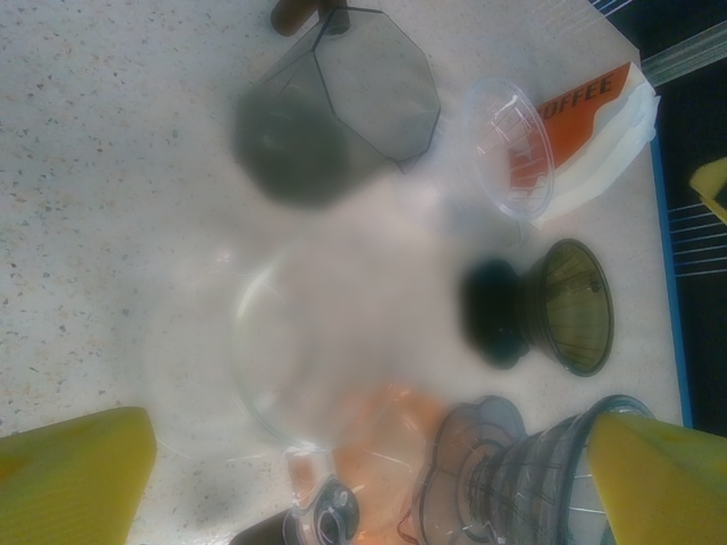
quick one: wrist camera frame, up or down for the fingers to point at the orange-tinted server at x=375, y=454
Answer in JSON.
{"estimate": "down"}
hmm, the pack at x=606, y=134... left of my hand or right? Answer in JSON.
{"estimate": "right"}
